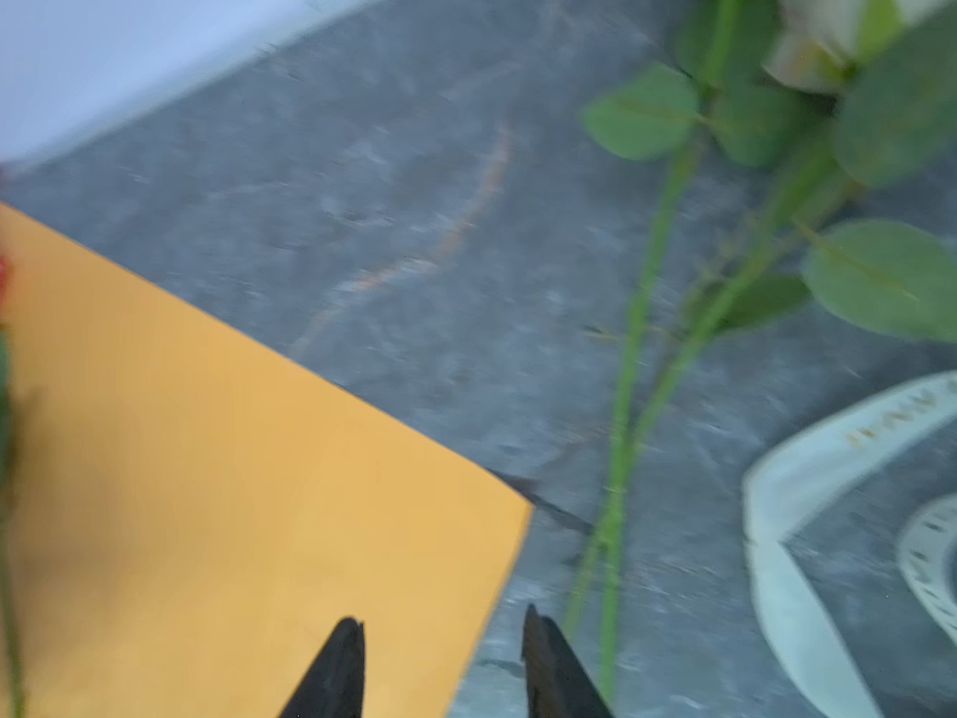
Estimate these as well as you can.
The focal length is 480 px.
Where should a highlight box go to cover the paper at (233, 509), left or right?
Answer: Left
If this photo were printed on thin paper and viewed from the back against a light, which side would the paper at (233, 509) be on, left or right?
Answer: Right
